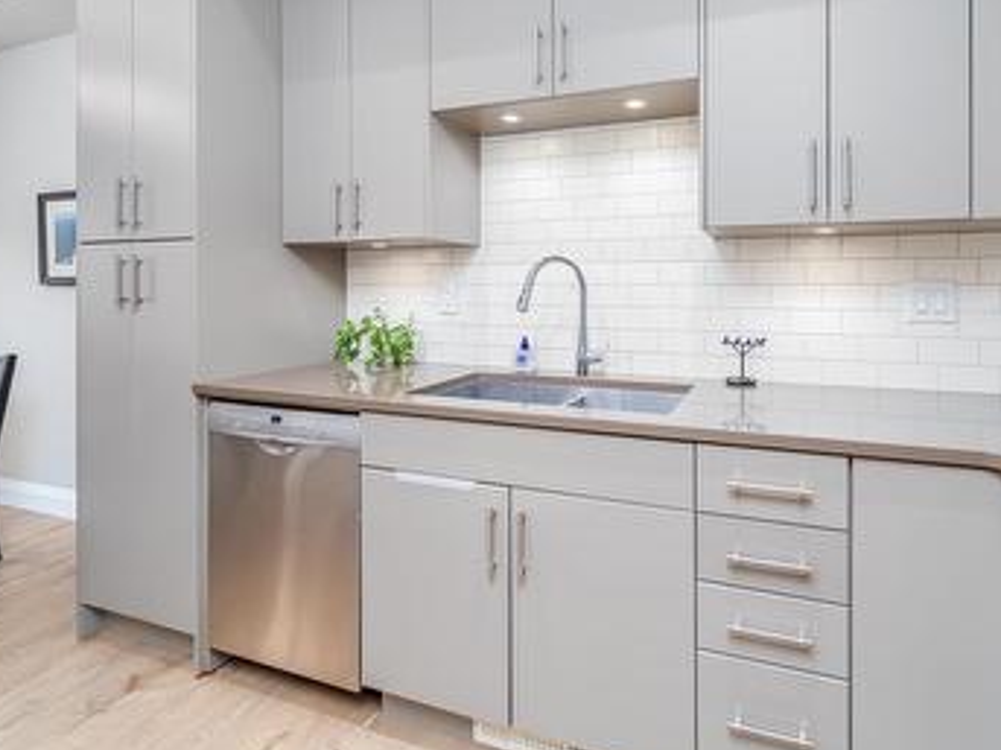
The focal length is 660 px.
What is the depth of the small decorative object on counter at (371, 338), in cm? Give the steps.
Edges: (333, 339), (419, 339)
True size ≈ 32.3 cm
Apparent size = 419 - 333 = 86 px
Distance = focal length * true size / apparent size = 660 * 32.3 / 86 = 247.9 cm
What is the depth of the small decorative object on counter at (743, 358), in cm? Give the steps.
Edges: (742, 335), (742, 388)
True size ≈ 16.6 cm
Apparent size = 388 - 335 = 53 px
Distance = focal length * true size / apparent size = 660 * 16.6 / 53 = 206.7 cm
